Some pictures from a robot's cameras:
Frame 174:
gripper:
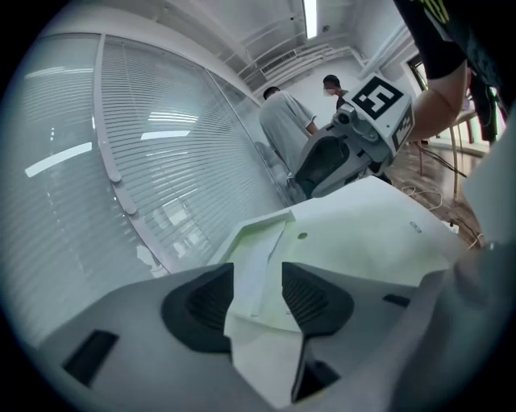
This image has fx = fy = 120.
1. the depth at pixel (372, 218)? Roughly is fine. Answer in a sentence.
Seen from the camera, pixel (372, 218) lies at a depth of 24 cm.
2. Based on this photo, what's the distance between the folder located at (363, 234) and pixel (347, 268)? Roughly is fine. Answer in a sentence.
From the folder located at (363, 234) to pixel (347, 268) it is 9 cm.
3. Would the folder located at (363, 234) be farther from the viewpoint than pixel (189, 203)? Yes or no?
No
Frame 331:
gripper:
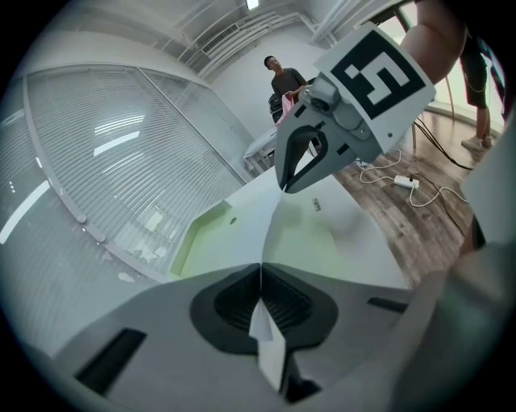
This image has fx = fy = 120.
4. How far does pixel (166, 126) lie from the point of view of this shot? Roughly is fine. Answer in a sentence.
The distance between the lens and pixel (166, 126) is 67 cm.
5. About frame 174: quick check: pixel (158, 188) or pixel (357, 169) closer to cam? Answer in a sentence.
Out of pixel (158, 188) and pixel (357, 169), closest to the camera is pixel (357, 169).
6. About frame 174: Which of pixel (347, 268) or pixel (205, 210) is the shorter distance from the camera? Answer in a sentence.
Between pixel (347, 268) and pixel (205, 210), the lens is nearest to pixel (347, 268).
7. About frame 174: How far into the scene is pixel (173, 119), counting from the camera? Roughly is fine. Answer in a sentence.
The range from the camera to pixel (173, 119) is 43 cm.
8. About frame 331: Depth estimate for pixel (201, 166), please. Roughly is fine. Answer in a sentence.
Pixel (201, 166) has a depth from the camera of 85 cm.
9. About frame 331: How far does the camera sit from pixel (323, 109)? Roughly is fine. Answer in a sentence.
The scene depth at pixel (323, 109) is 10 cm.
